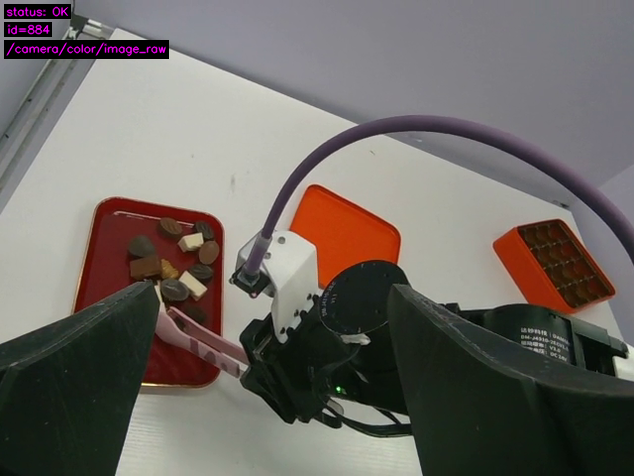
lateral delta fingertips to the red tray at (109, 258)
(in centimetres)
Probably 21.6 cm to the left.

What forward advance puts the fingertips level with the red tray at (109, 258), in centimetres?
Looks like 23.2 cm.

